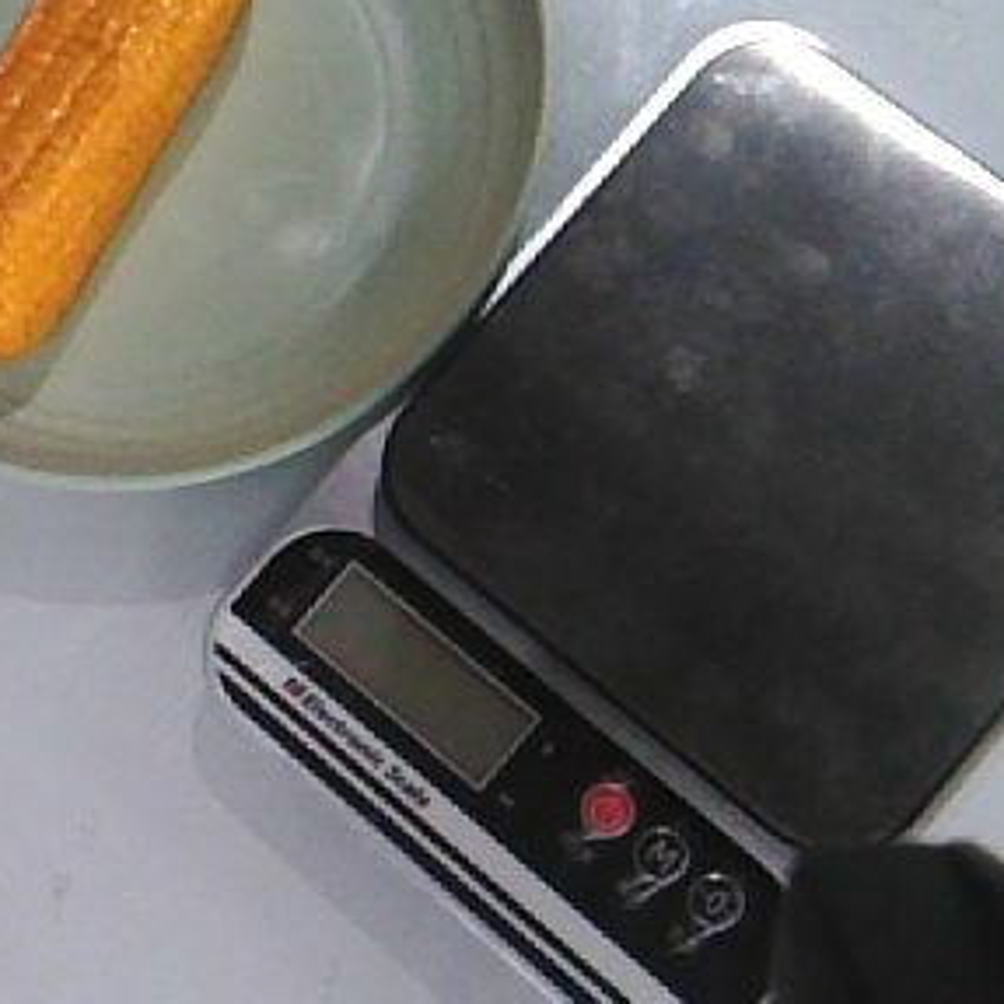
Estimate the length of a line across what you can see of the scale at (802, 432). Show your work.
True size ≈ 13.7 cm
Edges: (469, 325), (978, 746)
Size in pixels = √((978 − 469)² + (746 − 325)²) = 661 px
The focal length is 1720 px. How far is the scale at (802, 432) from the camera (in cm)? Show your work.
Distance = focal length × true size / size in pixels = 1720 × 13.7 / 661 = 35.6 cm
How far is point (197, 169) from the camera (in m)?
0.42
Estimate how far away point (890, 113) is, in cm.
37.7
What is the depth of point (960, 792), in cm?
38.9
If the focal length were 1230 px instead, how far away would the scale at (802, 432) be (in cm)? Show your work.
Distance = focal length × true size / size in pixels = 1230 × 13.7 / 661 = 25.5 cm
